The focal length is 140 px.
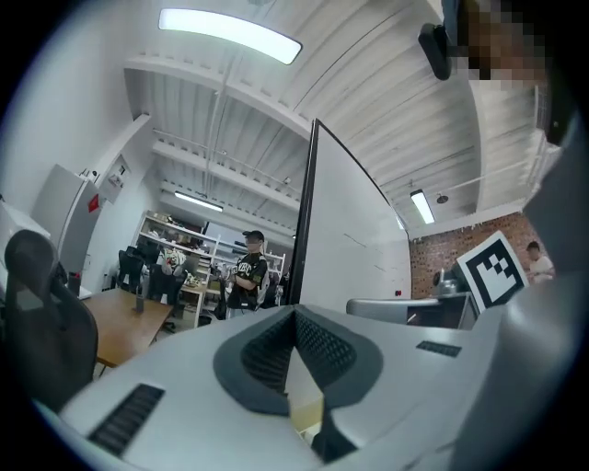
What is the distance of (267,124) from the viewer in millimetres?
1593

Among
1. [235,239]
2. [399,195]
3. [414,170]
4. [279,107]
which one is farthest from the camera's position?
[235,239]

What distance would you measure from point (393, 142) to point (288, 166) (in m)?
1.698

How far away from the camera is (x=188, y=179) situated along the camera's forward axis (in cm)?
294.5

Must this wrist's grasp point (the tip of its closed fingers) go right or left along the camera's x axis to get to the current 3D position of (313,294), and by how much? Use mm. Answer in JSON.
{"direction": "right", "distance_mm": 27}

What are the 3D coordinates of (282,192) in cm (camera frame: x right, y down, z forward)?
(-28.7, -93.6, 308.8)

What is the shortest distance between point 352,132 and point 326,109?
47.4 cm

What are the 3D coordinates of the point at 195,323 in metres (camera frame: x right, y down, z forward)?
(-1.827, 1.662, 1.973)

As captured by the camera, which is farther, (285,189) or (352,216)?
(285,189)

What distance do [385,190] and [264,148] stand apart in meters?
2.396

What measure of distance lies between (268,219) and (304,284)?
456.7 centimetres

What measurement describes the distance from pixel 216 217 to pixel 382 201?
4.514 meters

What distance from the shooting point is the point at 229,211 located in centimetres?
407.8

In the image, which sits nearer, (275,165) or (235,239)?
(275,165)

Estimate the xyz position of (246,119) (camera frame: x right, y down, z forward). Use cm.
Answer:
(-66.0, -156.5, 151.8)

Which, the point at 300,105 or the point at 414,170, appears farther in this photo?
the point at 414,170

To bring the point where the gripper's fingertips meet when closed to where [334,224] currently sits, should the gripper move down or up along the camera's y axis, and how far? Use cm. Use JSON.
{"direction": "up", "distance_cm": 7.4}

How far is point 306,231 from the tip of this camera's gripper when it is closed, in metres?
0.162

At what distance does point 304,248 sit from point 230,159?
9.023 feet

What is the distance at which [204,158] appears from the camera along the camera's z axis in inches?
88.01

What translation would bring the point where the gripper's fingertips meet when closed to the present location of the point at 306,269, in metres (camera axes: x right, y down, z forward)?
(0.014, 0.012, 0.134)

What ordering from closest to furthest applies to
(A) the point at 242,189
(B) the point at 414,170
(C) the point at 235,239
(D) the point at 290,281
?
1. (D) the point at 290,281
2. (B) the point at 414,170
3. (A) the point at 242,189
4. (C) the point at 235,239

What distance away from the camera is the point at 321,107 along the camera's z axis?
4.214ft

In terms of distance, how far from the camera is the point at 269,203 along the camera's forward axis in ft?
12.077

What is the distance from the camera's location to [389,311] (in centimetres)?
11.7

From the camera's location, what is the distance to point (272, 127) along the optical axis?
1.633m

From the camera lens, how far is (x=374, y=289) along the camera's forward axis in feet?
1.352
